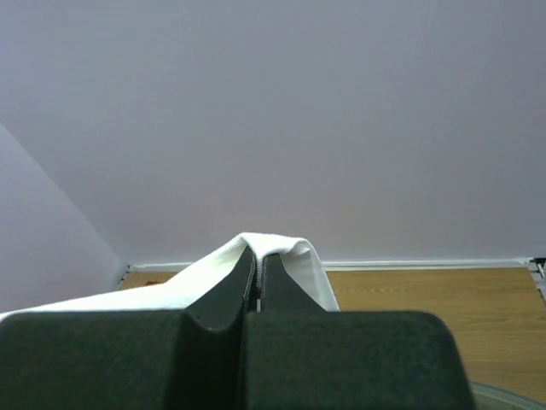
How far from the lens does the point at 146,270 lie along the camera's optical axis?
1.082 meters

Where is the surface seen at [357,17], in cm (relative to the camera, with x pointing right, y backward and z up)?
(12.3, -50.2, 28.6)

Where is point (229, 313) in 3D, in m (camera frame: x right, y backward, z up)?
(-0.010, -0.076, -0.024)

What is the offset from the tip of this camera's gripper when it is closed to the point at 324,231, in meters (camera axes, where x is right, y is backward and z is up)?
(0.127, -0.676, -0.040)

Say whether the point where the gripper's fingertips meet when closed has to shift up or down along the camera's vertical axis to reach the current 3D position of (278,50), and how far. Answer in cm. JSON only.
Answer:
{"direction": "up", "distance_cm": 28.2}

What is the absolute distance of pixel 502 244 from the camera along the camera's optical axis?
2.388ft

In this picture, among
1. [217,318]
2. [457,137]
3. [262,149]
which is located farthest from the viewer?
[262,149]

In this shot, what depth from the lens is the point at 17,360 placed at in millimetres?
31

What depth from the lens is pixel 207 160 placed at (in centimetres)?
76.2

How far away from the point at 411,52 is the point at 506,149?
0.826ft

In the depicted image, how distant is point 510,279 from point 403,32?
1.837 feet

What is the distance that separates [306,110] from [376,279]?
438 mm

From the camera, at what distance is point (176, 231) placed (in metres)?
0.961

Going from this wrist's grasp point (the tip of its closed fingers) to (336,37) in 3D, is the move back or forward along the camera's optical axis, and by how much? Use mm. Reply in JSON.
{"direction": "forward", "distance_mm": 378}

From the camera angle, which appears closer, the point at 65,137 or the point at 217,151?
the point at 217,151

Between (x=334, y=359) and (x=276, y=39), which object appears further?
(x=276, y=39)

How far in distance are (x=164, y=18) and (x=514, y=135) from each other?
0.632 m

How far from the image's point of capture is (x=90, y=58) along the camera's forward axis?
65.1 cm

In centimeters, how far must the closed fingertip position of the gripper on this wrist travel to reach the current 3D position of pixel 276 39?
49.7

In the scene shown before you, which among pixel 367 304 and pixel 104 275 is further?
pixel 104 275

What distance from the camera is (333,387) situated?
2.9 centimetres

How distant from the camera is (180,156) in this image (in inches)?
30.42

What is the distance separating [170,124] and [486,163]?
63.4cm

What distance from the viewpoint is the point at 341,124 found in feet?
2.066

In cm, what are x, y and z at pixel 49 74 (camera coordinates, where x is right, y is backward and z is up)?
(-47.8, -69.9, 27.9)

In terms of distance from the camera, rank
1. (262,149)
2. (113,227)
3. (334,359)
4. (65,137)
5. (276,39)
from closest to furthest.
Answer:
(334,359), (276,39), (262,149), (65,137), (113,227)

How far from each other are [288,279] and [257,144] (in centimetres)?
62.3
